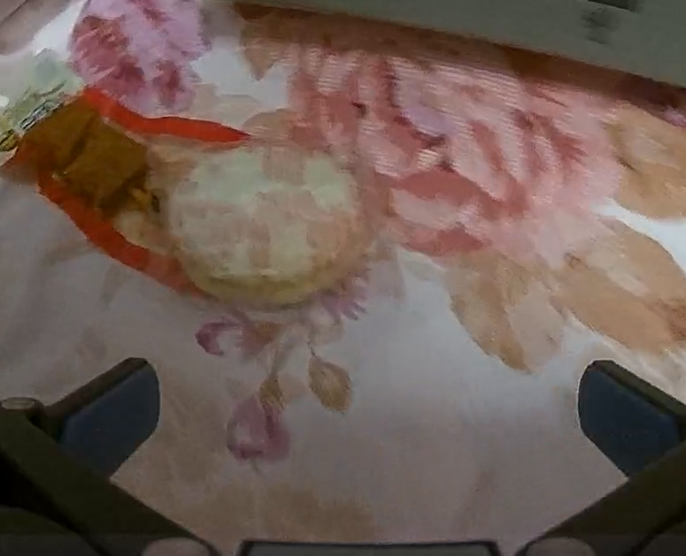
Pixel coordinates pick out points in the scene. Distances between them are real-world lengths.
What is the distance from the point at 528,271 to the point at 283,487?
0.376ft

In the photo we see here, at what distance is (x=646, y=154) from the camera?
0.745 feet

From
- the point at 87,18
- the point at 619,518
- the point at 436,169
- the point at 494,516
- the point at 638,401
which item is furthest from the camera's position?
the point at 87,18

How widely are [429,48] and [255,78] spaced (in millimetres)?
89

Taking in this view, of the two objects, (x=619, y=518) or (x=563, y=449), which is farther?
(x=563, y=449)

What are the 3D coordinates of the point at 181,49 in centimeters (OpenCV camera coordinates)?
(-8.3, -11.5, 31.1)

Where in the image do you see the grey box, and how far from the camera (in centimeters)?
[538, 18], 20.1 centimeters

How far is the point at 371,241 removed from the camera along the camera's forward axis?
9.67 inches

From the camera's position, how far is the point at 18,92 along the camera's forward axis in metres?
0.295

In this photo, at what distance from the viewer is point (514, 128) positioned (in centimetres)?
24.8

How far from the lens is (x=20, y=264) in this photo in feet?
0.778

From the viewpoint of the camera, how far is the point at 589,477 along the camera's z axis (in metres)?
0.177

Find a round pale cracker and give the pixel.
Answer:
[264, 230]

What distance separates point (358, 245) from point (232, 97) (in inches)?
4.61

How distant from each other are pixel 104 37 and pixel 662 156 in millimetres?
274

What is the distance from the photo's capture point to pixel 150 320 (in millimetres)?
224

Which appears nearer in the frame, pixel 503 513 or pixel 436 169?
pixel 503 513

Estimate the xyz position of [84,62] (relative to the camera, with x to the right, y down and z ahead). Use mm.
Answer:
(-136, -109, 310)

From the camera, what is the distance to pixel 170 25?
31.0 centimetres
